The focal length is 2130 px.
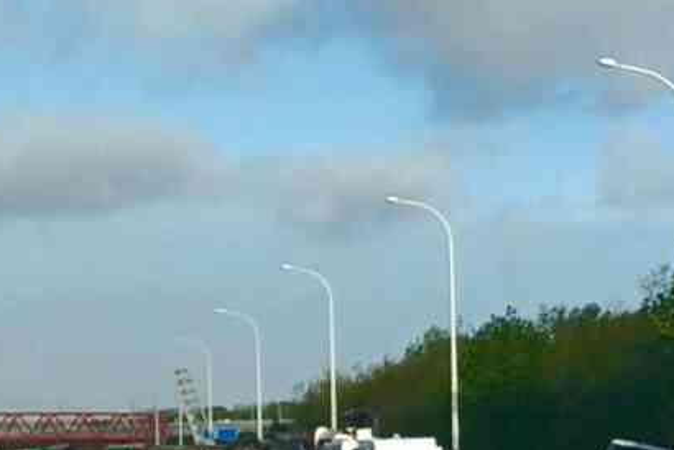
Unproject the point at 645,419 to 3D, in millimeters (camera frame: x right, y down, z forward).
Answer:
(10420, 6585, 71821)

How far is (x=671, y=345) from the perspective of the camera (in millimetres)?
64180

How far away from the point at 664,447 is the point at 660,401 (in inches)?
91.0

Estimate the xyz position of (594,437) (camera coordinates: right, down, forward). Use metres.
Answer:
(9.29, 7.68, 76.70)

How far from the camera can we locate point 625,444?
61.8 m

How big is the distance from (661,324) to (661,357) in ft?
18.7

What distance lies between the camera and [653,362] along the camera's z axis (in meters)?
71.1

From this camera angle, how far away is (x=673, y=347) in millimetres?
64241

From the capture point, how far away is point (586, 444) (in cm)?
7732

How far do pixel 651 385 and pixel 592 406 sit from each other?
5962 millimetres

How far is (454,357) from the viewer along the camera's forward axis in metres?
75.3

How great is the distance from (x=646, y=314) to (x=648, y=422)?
624 centimetres

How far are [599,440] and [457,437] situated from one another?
508 cm

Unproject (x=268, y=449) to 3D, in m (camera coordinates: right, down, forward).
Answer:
(-1.35, 4.45, 42.25)

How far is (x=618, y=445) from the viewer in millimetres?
61575

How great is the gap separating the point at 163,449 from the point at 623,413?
3474 cm

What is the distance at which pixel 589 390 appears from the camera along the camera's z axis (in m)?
77.8

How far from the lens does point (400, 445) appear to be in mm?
73371
